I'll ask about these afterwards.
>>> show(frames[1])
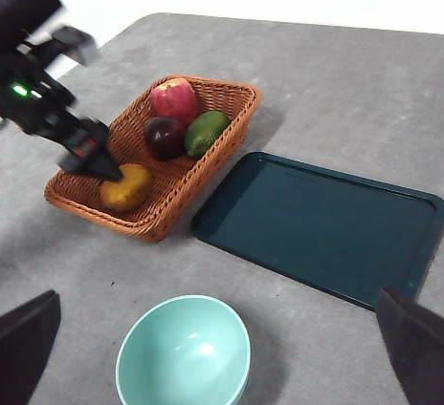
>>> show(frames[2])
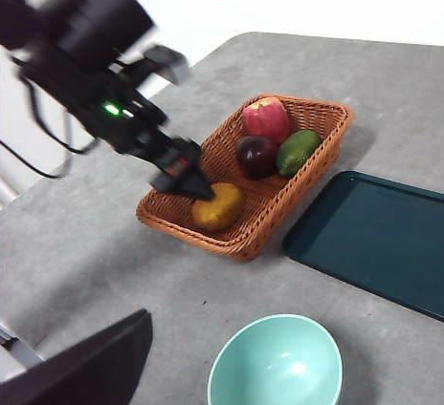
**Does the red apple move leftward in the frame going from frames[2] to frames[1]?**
yes

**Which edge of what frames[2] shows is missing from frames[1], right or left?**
left

